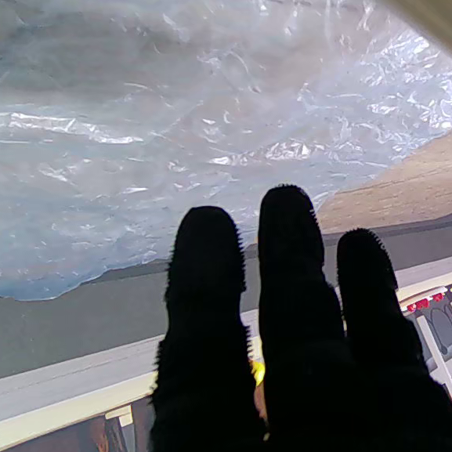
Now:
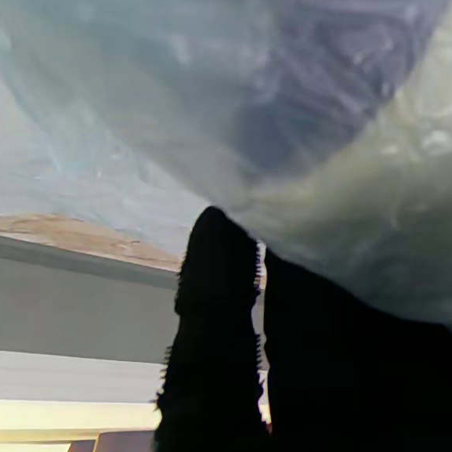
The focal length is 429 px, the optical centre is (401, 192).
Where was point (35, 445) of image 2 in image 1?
out of view
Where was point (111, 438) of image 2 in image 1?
out of view
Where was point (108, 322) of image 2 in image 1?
out of view
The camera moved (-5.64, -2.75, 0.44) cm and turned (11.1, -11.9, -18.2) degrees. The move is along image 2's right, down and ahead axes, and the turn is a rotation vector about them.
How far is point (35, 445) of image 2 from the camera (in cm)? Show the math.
In image 1: out of view, so can't triangulate
Depth ≈ 30.1 cm
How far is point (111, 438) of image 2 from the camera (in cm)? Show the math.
In image 1: out of view, so can't triangulate
Depth ≈ 33.5 cm
